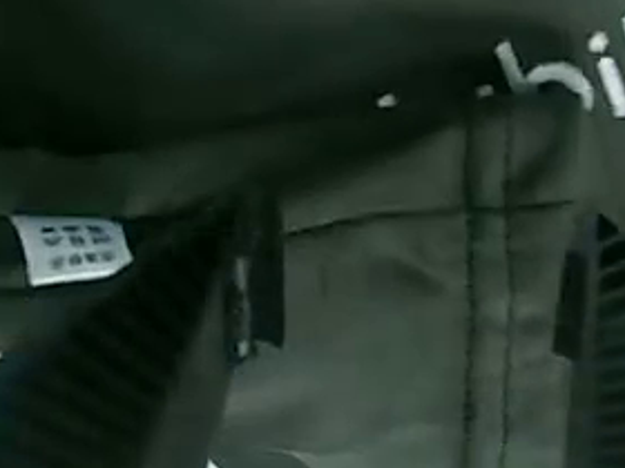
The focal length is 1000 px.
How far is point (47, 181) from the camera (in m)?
0.167
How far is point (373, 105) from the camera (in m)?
0.172
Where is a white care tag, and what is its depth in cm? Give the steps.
Location: (63, 250)
Endpoints: (70, 217), (70, 281)
Size in the image = 281 − 217 = 64 px
Actual size ≈ 1.1 cm
Distance = focal length × actual size / size in the image = 1000 × 1.1 / 64 = 17.2 cm
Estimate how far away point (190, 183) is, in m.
0.171
